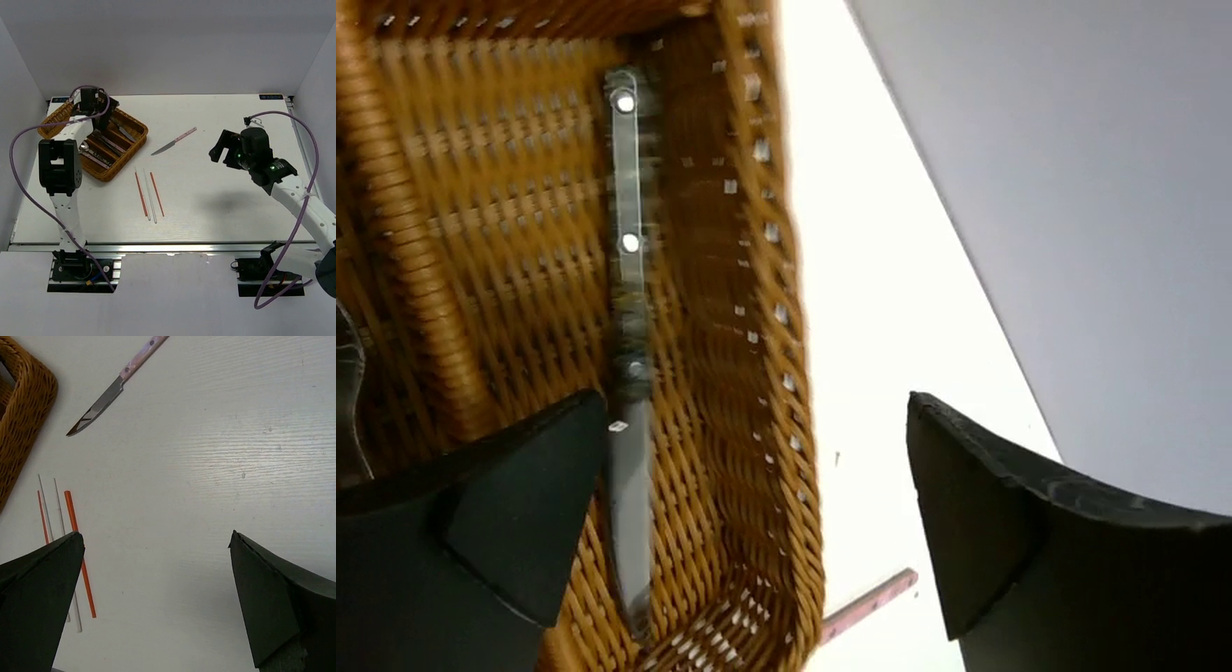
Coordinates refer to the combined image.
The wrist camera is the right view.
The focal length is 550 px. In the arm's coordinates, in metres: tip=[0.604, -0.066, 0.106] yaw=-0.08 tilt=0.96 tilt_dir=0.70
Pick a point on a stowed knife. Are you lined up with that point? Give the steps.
Stowed knife: at (625, 350)
Spot straight below the gripper: (609, 346)
Offset right in the picture ≈ 0.004 m
Offset up in the picture ≈ -0.003 m
Picture right, in the arm's axes = (cos(yaw), sin(yaw)) = (cos(-0.08), sin(-0.08)) = (0.997, -0.080)
Picture up, in the arm's axes = (-sin(yaw), cos(yaw)) = (0.080, 0.997)
Move = offset right × picture right + offset up × picture up = 0.004 × (0.997, -0.080) + (-0.003) × (0.080, 0.997) = (0.004, -0.003) m
Goal = tip + move = (0.604, -0.066) + (0.004, -0.003) = (0.608, -0.069) m
Length of the move = √(0.004² + (-0.003)²) = 0.005 m
Lined up (within 0.02 m)? 0.005 < 0.02, so yes
